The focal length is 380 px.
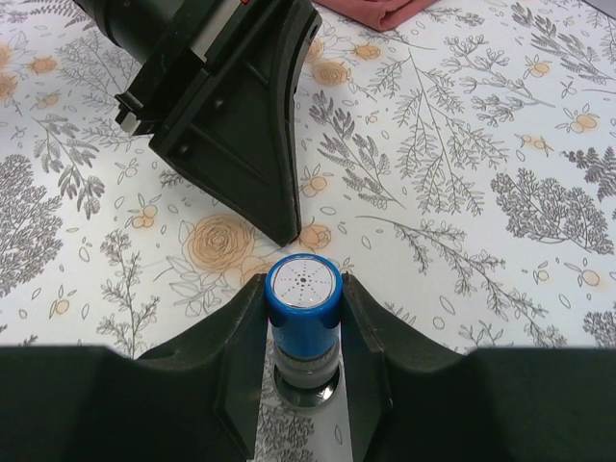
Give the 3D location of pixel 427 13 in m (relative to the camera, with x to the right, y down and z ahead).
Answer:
(0.103, -0.191, 0.324)

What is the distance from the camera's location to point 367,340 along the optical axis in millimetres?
84

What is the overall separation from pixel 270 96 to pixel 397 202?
10.4 cm

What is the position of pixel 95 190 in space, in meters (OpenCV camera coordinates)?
(-0.139, -0.030, 0.246)

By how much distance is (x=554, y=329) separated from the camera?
19.4cm

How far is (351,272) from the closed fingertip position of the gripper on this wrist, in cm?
6.9

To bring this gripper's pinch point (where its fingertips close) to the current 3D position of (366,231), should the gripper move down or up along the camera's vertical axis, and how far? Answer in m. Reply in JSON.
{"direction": "up", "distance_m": 0.021}

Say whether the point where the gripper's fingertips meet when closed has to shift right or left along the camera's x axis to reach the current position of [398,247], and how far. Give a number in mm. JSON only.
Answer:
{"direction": "right", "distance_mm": 54}

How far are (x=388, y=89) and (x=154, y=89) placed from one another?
0.179 metres

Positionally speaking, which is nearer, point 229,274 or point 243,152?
point 243,152

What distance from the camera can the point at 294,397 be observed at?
6.78 inches

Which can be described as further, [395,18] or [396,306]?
[395,18]

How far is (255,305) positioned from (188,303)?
4.37 inches

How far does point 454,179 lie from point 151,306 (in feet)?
0.648

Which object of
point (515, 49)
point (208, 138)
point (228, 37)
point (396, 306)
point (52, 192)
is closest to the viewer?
point (228, 37)

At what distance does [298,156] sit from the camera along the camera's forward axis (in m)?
0.253

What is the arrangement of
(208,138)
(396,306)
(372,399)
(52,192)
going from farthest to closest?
(52,192)
(396,306)
(208,138)
(372,399)

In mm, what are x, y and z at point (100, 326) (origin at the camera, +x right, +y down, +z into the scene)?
(-112, 49, 203)

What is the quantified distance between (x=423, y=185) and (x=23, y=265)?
247 millimetres

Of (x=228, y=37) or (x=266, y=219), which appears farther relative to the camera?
(x=266, y=219)

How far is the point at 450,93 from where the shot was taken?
10.91 inches

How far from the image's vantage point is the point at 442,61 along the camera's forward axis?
0.966 feet

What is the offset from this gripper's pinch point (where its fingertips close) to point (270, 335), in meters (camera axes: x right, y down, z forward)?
(-0.018, 0.034, 0.049)

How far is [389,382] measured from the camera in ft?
0.154

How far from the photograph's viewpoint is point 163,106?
6.86 inches

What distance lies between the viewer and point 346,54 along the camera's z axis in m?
0.302

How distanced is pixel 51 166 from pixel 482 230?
11.21 inches
